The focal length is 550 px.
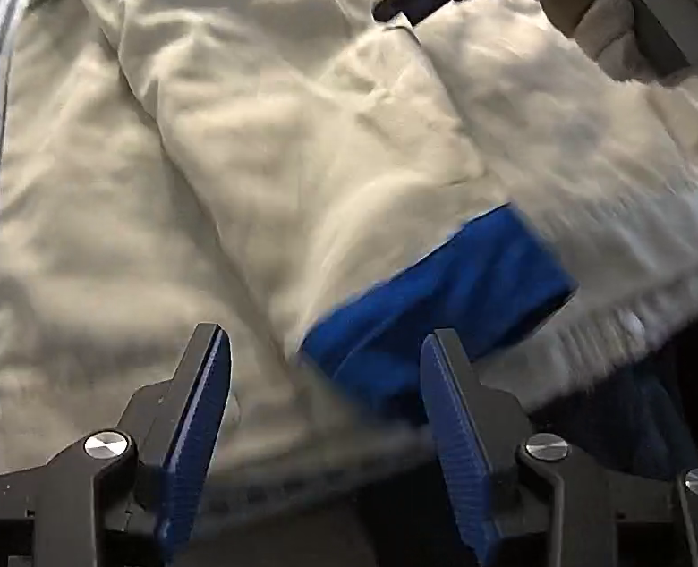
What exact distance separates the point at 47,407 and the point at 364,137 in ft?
0.674

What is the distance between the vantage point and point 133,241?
0.854 ft

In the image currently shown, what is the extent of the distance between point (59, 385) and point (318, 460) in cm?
11.9

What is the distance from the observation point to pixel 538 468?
0.074m

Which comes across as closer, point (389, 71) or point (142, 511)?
point (142, 511)

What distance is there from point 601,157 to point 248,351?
23.2cm

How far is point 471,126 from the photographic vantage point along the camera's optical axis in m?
0.316

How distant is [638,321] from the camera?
25.0 centimetres

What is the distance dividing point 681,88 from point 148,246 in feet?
1.280

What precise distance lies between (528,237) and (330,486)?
0.415 feet

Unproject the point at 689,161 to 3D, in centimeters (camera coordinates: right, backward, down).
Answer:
(23.3, -31.3, -7.3)

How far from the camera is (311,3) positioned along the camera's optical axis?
13.89 inches

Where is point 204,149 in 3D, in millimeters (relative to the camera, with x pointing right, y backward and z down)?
(-78, -281, -71)

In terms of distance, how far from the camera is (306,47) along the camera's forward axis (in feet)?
1.090

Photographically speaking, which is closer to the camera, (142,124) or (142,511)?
(142,511)

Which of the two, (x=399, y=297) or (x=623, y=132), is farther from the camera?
(x=623, y=132)

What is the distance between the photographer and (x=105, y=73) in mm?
330

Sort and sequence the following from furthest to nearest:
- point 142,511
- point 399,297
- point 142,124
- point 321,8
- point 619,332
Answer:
point 321,8
point 142,124
point 619,332
point 399,297
point 142,511

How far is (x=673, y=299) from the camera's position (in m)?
0.257

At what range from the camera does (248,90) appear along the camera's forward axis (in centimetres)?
30.2

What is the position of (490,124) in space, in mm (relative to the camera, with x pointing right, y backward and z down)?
(87, -315, -95)

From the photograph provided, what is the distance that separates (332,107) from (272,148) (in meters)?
0.044

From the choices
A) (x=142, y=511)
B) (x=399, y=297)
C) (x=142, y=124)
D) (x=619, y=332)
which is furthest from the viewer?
(x=142, y=124)
